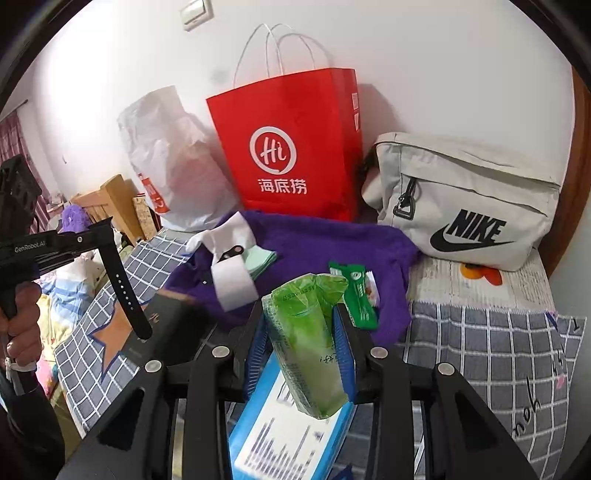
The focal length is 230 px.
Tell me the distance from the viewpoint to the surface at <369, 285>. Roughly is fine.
12 inches.

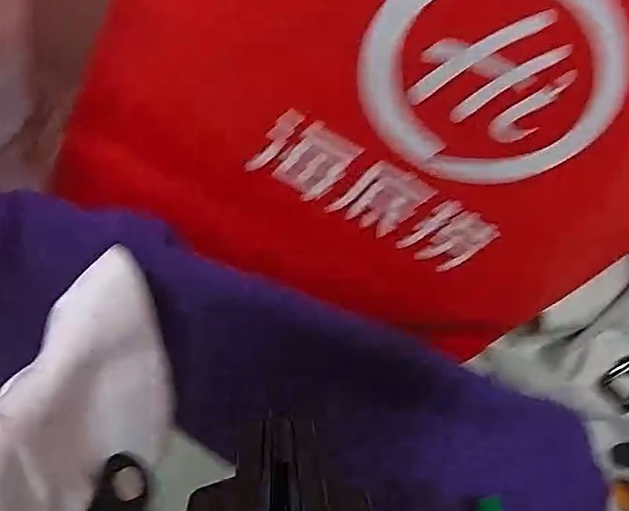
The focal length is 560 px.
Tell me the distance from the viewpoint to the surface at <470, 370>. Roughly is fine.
11 inches.

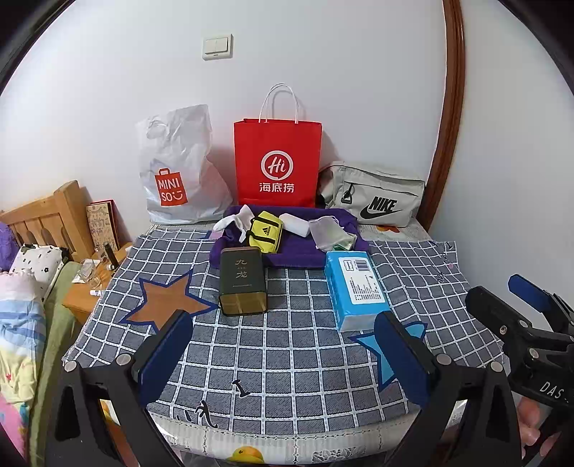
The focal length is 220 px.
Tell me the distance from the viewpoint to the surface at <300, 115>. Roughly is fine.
23 inches.

